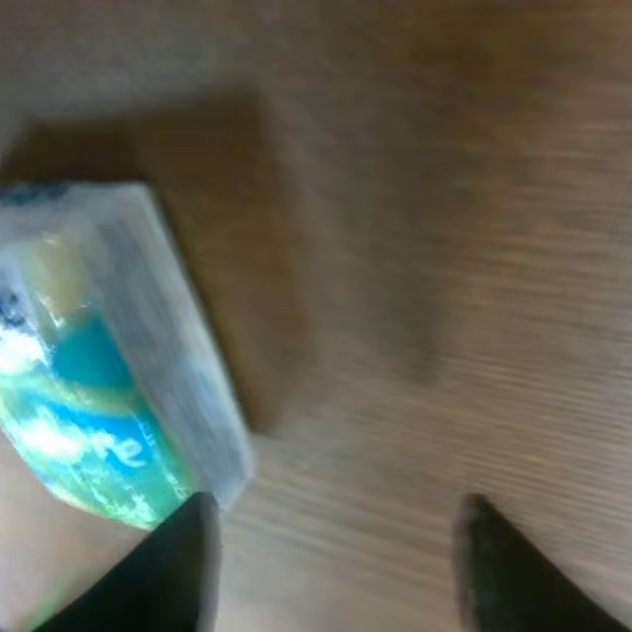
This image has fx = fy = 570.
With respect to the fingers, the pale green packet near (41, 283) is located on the left.
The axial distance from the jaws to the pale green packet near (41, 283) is 1.0 centimeters.
